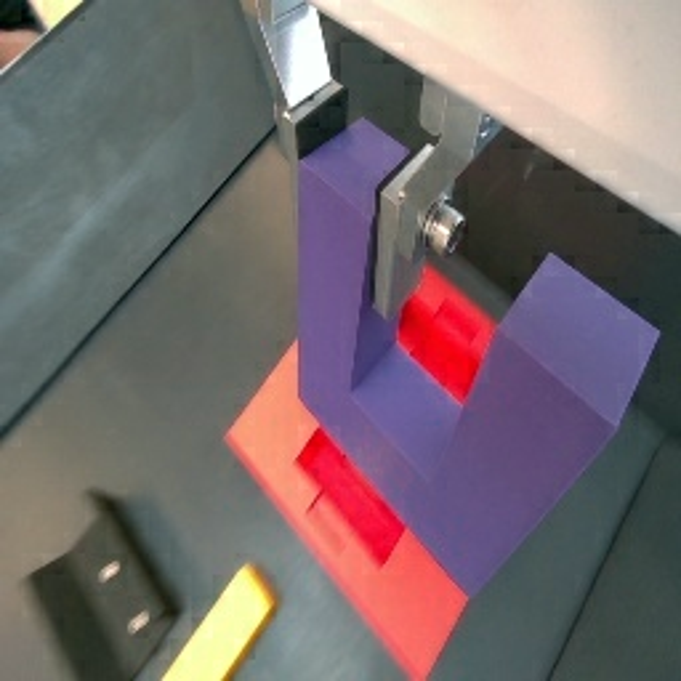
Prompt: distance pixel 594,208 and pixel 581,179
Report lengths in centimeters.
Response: 2.3 centimeters

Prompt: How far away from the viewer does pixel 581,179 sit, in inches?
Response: 14.2 inches

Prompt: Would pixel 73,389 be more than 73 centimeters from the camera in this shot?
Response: no

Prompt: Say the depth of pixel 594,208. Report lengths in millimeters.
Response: 362 millimeters

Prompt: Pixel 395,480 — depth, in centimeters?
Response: 17.1 centimeters

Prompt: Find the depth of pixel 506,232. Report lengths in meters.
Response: 0.434 meters

